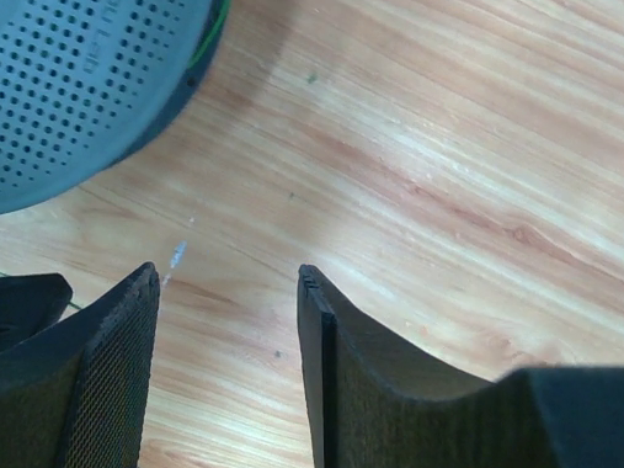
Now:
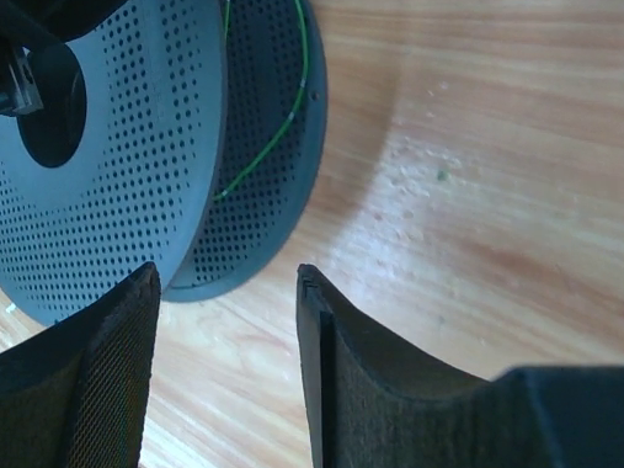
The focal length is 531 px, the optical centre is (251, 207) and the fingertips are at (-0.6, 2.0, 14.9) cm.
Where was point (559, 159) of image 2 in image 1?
[396, 82]
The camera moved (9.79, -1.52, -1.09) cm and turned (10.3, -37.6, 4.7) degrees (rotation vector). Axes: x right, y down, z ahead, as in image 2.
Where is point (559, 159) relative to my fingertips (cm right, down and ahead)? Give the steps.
Match in image 1: (396, 82)
Lens distortion: small
With the camera's turn undone = (396, 82) rotated by (-10.3, 37.6, -4.7) degrees = (915, 105)
Disparity in x = 915 - 559 = 356 px
Pixels from centre = 915 - 251 = 664 px
Depth = (focal length * move right - pixels from centre * move ahead) / disparity = (531 * 9.79 - 664 * (-1.09)) / 356 = (5198.49 - (-723.76)) / 356 = 5922.25 / 356 = 16.6 cm
Right of the camera = (x - centre x) * depth / focal length = (559 - 251) * 16.6 / 531 = 9.6 cm
Down from the camera = (y - centre y) * depth / focal length = (159 - 207) * 16.6 / 531 = -1.5 cm
From the fingertips = (right, down, depth) - fingertips = (9.6, -1.5, 16.6) - (-0.6, 2.0, 14.9) = (10.2, -3.5, 1.7) cm
Between the fingers? no
